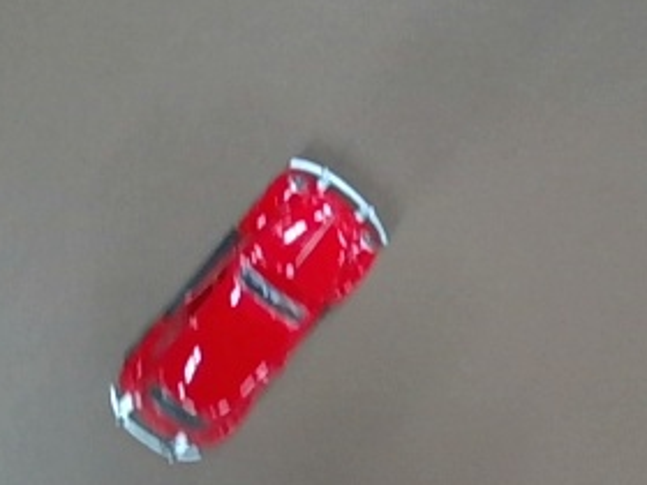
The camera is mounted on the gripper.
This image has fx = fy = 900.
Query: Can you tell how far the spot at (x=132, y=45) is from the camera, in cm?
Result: About 31.0 cm.
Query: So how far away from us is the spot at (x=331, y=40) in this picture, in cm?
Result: Estimated at 31.3 cm.
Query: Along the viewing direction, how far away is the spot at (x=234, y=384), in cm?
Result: It's 30.6 cm away.
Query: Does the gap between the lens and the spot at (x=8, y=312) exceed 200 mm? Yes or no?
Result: Yes.
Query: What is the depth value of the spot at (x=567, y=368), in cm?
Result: The spot at (x=567, y=368) sits about 33.7 cm away.
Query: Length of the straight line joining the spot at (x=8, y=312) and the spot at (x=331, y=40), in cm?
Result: I get 14.9 cm.
